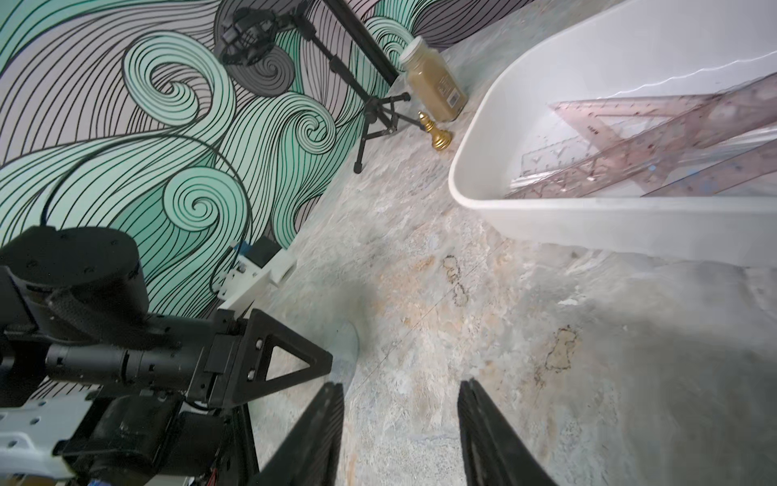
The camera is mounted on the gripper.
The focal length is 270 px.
Looking at the gripper, is the spice bottle off to its left or its right?
right
